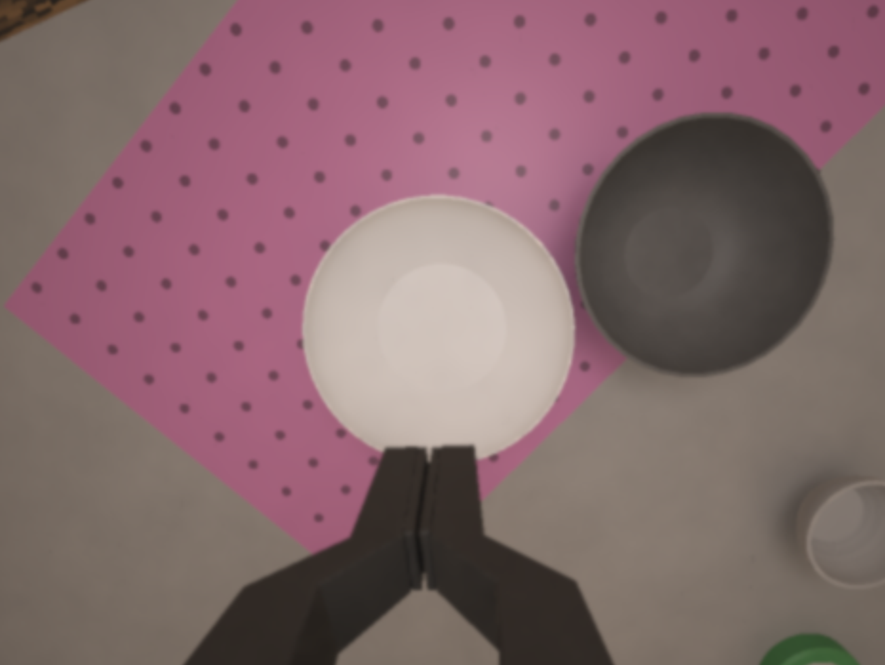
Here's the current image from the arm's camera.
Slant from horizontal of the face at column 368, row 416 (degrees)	48
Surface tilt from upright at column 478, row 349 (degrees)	90
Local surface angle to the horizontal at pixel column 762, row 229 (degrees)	47
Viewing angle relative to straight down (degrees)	8
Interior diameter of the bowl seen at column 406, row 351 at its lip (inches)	7
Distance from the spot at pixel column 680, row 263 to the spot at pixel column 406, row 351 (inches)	9
